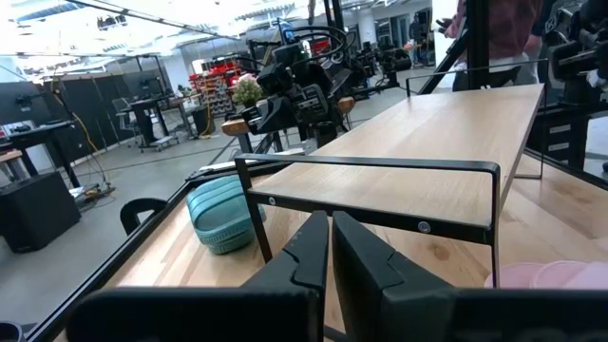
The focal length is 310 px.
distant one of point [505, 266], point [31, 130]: point [31, 130]
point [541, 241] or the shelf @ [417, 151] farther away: point [541, 241]
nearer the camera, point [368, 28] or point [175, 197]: point [175, 197]
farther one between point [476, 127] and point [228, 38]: point [228, 38]
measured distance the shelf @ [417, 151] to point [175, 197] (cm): 59
